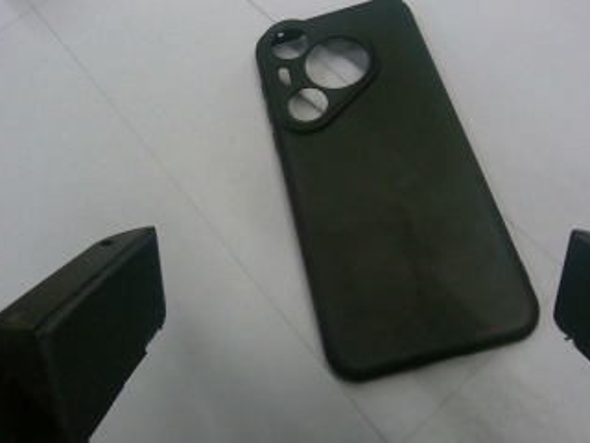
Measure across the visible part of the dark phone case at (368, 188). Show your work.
Real size ≈ 7.5 cm
Opposite edges: (294, 208), (474, 161)
Apparent size = √((474 - 294)² + (208 - 161)²) = 186 px
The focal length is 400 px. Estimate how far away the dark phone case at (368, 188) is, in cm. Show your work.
Depth = focal length · real size / apparent size = 400 · 7.5 / 186 = 16.1 cm
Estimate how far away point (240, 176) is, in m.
0.183
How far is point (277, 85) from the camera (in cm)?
18.2
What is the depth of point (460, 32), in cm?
19.3
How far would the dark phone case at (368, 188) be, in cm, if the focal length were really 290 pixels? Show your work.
Depth = focal length · real size / apparent size = 290 · 7.5 / 186 = 11.7 cm
